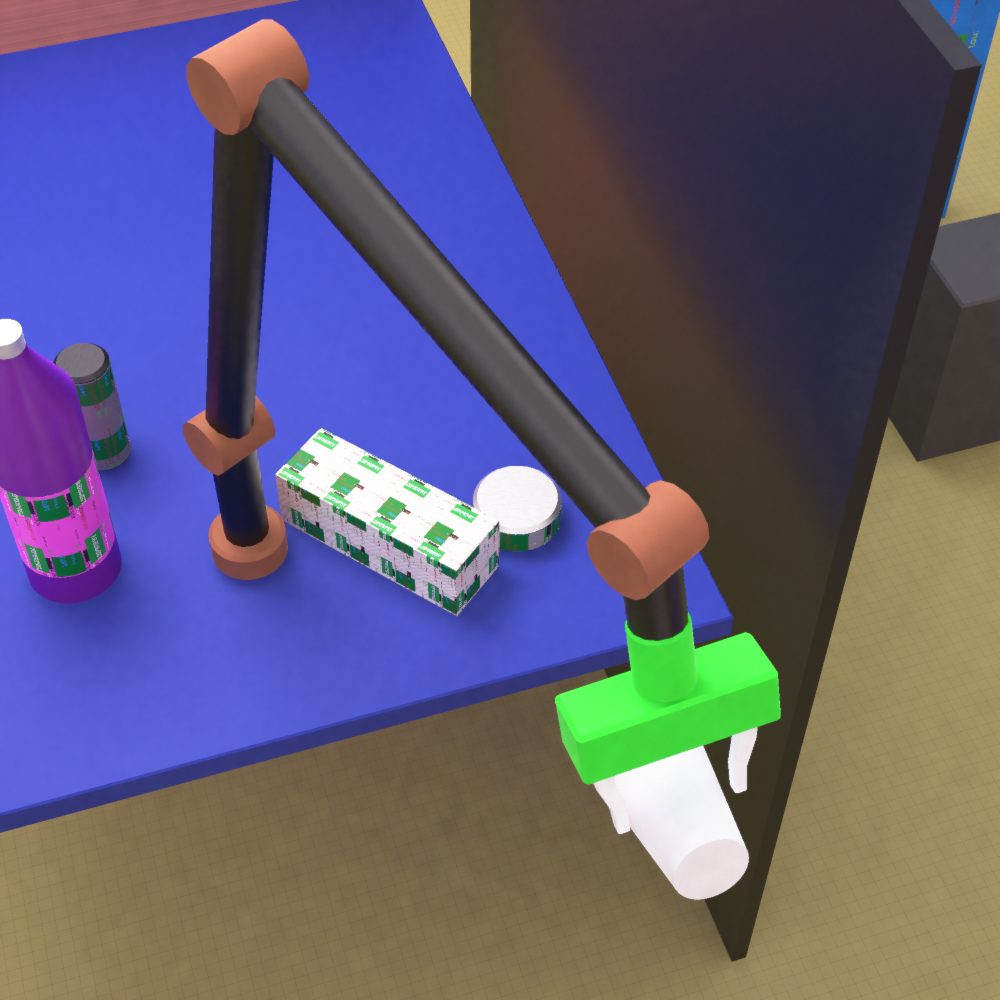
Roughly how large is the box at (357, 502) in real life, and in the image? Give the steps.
Physical span ≈ 21.9 cm
Endpoints: (286, 463), (490, 575)
Apparent span = sqrt((490 - 286)^2 + (575 - 463)^2) = 233 px
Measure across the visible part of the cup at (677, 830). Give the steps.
Physical span ≈ 6.7 cm
Endpoints: (644, 844), (729, 809)
Apparent span = sqrt((729 - 644)^2 + (844 - 809)^2) = 92 px
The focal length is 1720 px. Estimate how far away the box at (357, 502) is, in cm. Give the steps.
Distance from the camera = focal length * physical span / apparent span = 1720 * 21.9 / 233 = 161.7 cm
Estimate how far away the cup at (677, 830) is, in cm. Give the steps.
Distance from the camera = focal length * physical span / apparent span = 1720 * 6.7 / 92 = 125.3 cm
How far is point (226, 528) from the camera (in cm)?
158.7
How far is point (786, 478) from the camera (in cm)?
161.3
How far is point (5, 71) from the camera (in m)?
2.114
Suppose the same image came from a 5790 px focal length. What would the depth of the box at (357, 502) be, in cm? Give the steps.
Distance from the camera = focal length * physical span / apparent span = 5790 * 21.9 / 233 = 544.2 cm
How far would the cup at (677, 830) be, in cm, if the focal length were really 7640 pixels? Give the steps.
Distance from the camera = focal length * physical span / apparent span = 7640 * 6.7 / 92 = 556.4 cm
